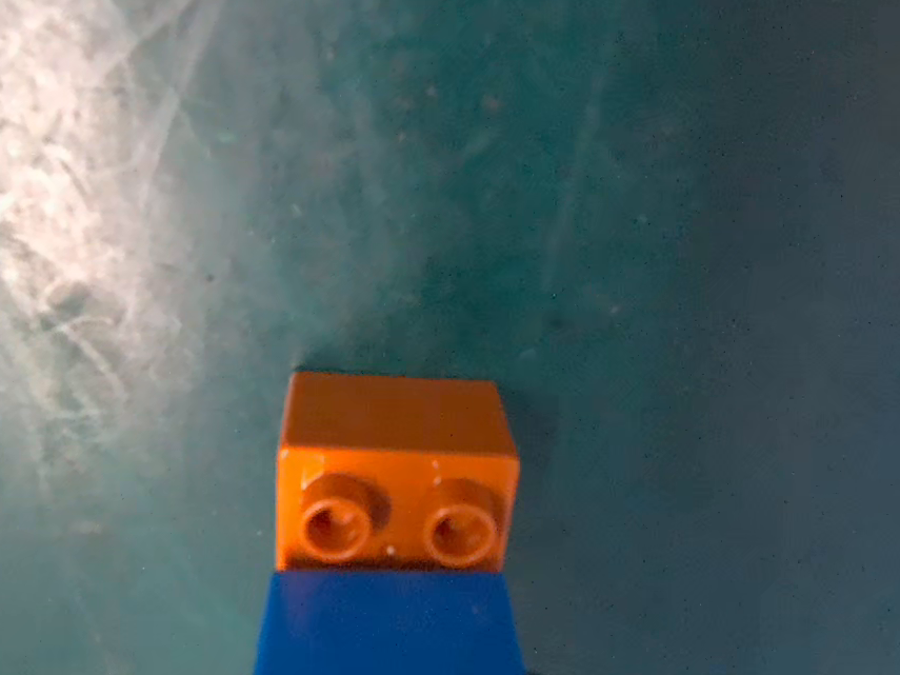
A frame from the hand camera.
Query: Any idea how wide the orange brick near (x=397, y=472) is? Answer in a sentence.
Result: The real width of the orange brick near (x=397, y=472) is roughly 1.2 inches.
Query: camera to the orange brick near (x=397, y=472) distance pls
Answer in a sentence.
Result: The depth of the orange brick near (x=397, y=472) is 3.6 inches.
